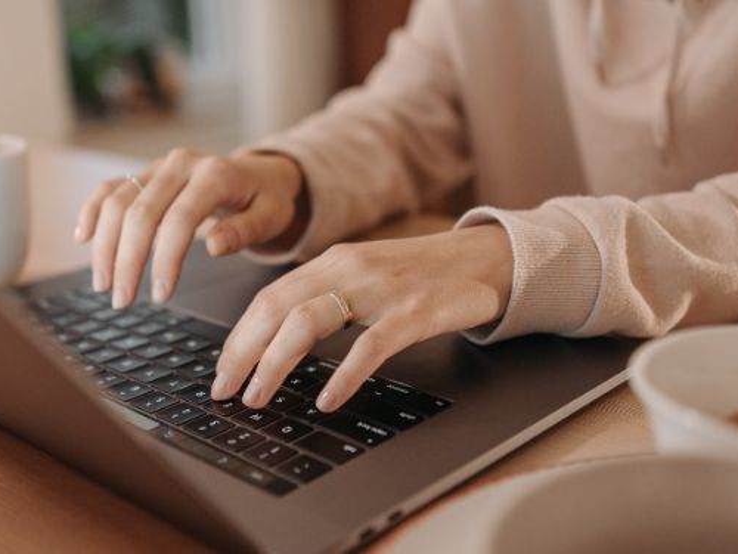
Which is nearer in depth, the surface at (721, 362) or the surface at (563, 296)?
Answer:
The surface at (721, 362)
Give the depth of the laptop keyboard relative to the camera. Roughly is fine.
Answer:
77 cm
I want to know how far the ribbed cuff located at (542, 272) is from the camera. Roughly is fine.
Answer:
86 cm
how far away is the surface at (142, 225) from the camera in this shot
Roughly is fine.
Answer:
97 cm
